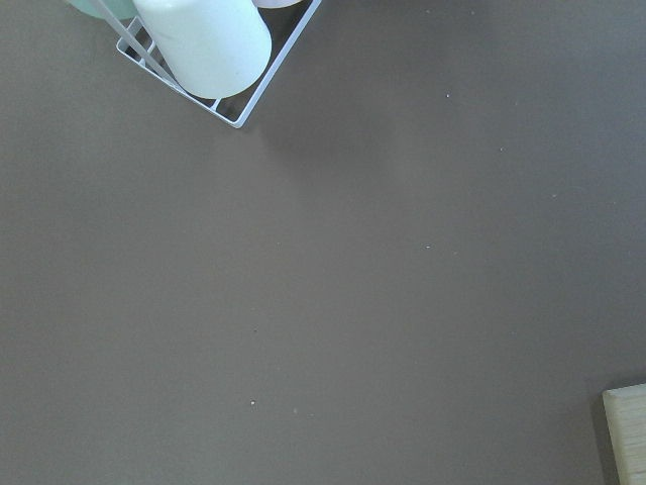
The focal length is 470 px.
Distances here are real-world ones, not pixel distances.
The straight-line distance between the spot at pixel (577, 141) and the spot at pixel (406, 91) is 16 centimeters.
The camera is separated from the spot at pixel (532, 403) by 40 centimeters.
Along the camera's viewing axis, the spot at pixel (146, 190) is 43 centimeters out.
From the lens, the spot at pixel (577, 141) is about 41 centimeters away.
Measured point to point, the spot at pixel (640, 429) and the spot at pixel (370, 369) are 22 centimeters apart.
